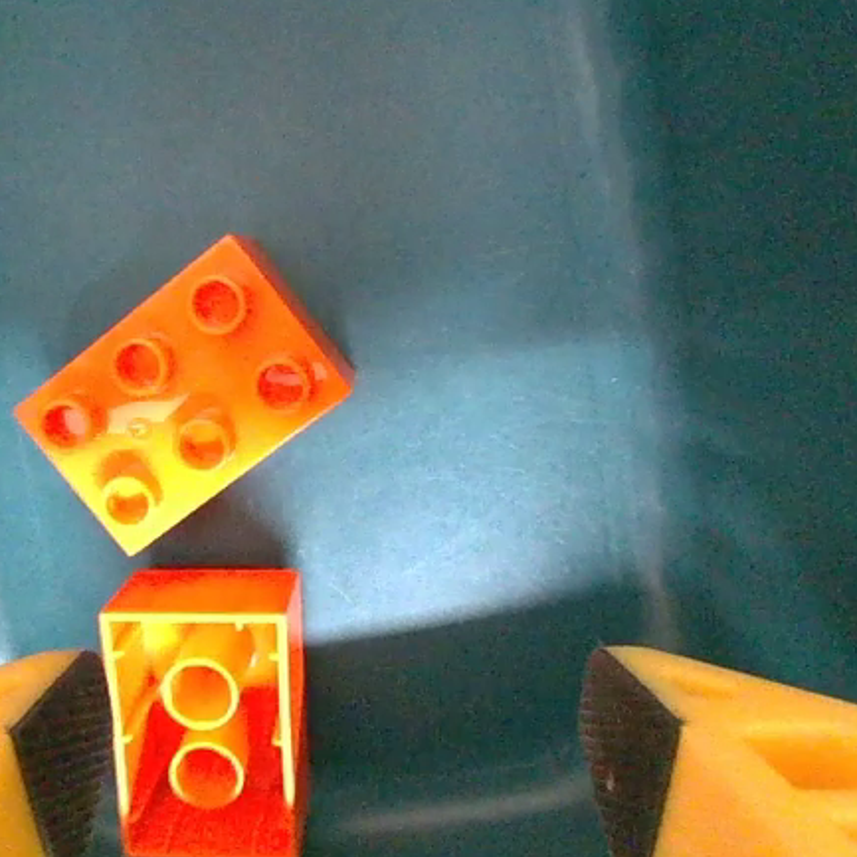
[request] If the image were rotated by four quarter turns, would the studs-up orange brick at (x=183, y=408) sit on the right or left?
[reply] Left
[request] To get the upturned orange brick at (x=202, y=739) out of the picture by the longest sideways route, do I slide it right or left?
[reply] Right
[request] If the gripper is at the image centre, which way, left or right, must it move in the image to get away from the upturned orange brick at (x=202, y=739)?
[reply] Right
